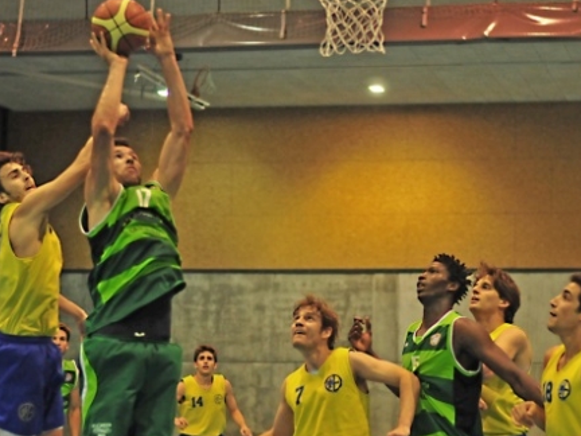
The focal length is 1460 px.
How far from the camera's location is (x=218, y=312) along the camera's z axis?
95.5ft

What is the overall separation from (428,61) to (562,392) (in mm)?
18485

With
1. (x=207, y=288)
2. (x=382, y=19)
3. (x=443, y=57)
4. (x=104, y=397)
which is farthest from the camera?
(x=207, y=288)

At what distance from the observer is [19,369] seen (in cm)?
803

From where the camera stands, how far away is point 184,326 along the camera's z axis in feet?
95.6

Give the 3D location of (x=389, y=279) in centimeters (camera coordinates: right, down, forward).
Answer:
(194, 120, 2852)

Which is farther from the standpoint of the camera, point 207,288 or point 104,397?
point 207,288

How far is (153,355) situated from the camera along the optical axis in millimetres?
6933

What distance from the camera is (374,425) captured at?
1105 inches

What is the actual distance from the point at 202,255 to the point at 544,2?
10229 millimetres

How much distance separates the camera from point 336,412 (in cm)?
785

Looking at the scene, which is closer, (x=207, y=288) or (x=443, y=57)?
(x=443, y=57)

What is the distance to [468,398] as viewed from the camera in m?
7.54

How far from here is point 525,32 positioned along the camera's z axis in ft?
66.0

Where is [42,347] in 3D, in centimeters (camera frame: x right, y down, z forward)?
(-138, 72, 816)

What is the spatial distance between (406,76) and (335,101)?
116 inches

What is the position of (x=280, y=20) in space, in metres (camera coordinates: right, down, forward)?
(-0.14, -2.81, 20.82)

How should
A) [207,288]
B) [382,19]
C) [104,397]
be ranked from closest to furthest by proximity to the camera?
[104,397]
[382,19]
[207,288]

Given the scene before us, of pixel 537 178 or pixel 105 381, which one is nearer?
pixel 105 381

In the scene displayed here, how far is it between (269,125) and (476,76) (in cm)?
508

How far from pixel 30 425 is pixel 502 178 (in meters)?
21.2

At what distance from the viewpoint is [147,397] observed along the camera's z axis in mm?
6985

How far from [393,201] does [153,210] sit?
21.8 meters
